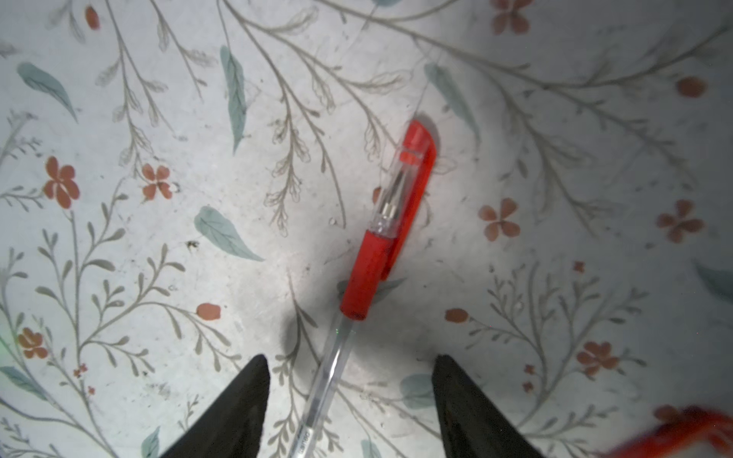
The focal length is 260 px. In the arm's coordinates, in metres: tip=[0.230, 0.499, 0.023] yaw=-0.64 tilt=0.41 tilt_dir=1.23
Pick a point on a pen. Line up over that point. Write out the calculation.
Pen: pixel (398, 204)
Going straight down, the gripper lands at: (358, 360)
Offset right in the picture ≈ 0.013 m
Offset up in the picture ≈ 0.057 m
Picture right, in the arm's axes = (cos(yaw), sin(yaw)) = (cos(-0.64), sin(-0.64)) = (0.802, -0.597)
Picture up, in the arm's axes = (-sin(yaw), cos(yaw)) = (0.597, 0.802)
Move = offset right · picture right + offset up · picture up = 0.013 · (0.802, -0.597) + 0.057 · (0.597, 0.802) = (0.044, 0.038) m
Target = tip + move = (0.230, 0.499) + (0.044, 0.038) = (0.274, 0.537) m
Distance to move = √(0.044² + 0.038²) = 0.058 m
Lined up already (within 0.02 m)? 0.058 ≥ 0.02, so no
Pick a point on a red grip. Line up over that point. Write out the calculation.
Red grip: pixel (372, 255)
Going straight down, the gripper lands at: (358, 360)
Offset right in the picture ≈ 0.005 m
Offset up in the picture ≈ 0.041 m
Picture right, in the arm's axes = (cos(yaw), sin(yaw)) = (cos(-0.64), sin(-0.64)) = (0.802, -0.597)
Picture up, in the arm's axes = (-sin(yaw), cos(yaw)) = (0.597, 0.802)
Move = offset right · picture right + offset up · picture up = 0.005 · (0.802, -0.597) + 0.041 · (0.597, 0.802) = (0.028, 0.030) m
Target = tip + move = (0.230, 0.499) + (0.028, 0.030) = (0.258, 0.529) m
Distance to move = √(0.028² + 0.030²) = 0.041 m
Lined up already (within 0.02 m)? 0.041 ≥ 0.02, so no
